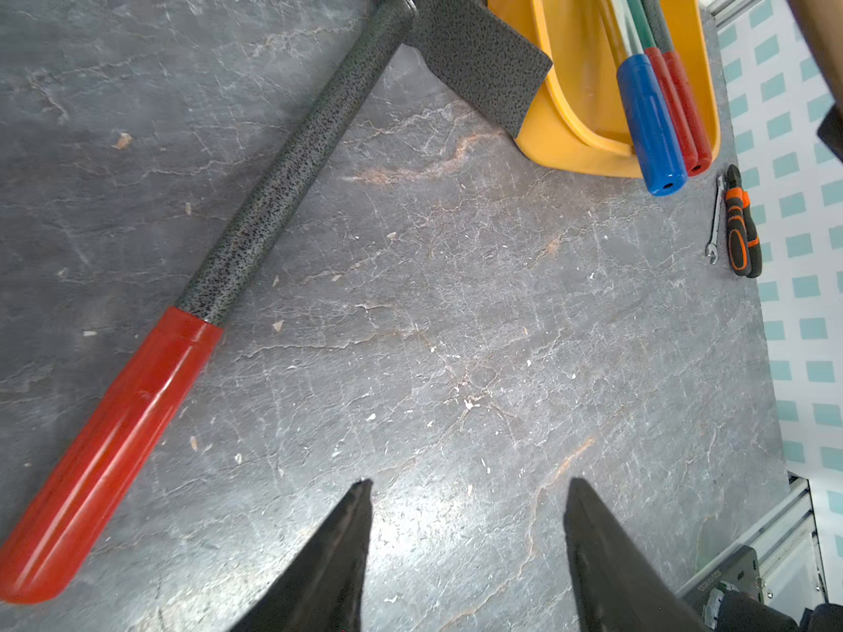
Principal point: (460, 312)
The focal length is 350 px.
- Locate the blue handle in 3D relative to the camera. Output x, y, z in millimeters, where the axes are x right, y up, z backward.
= (138, 118, -260)
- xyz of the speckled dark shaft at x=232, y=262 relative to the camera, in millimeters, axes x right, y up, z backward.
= (-115, 21, -174)
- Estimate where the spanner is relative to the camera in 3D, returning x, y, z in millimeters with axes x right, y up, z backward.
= (338, 84, -482)
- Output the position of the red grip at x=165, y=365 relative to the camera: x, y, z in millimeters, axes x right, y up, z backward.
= (-134, -24, -157)
